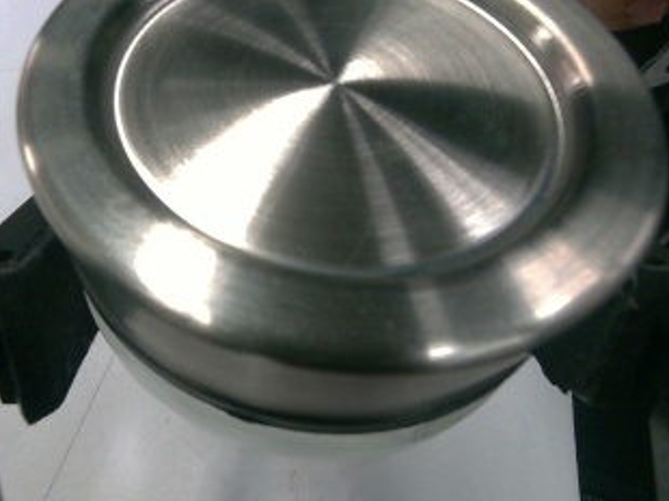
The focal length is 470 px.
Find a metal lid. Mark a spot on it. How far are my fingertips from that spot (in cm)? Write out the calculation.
Where the fingertips would meet: pixel (288, 221), depth ≈ 10.8 cm
Metal lid: pixel (346, 165), depth ≈ 6.6 cm
Forward = object depth − fingertip depth = 6.6 − 10.8 = -4.2 cm
Right of the fingertips ≈ 0.6 cm
Down from the fingertips ≈ -0.6 cm
Straight-line distance = √(forward² + right² + down²) = √((-4.2)² + 0.6² + (-0.6)²) = 4.3 cm
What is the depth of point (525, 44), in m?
0.078
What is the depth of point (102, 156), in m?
0.064
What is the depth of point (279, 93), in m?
0.071
